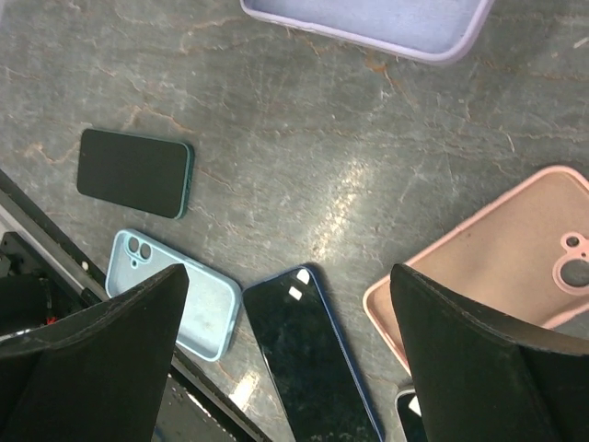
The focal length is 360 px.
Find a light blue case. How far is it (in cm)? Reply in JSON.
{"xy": [213, 299], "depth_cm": 31.7}
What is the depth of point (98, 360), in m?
0.082
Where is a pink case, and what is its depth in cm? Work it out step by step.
Pixel: (503, 257)
Endpoints: (486, 206), (565, 321)
Apparent size = sqrt((565 - 486)^2 + (321 - 206)^2) = 140 px
Physical size: about 8.0 cm
Depth = focal length * physical size / apparent size = 360 * 8.0 / 140 = 20.6 cm
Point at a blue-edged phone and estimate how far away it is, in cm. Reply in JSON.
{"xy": [324, 396], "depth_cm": 27.0}
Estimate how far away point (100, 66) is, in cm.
37.5
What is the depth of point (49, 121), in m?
0.416
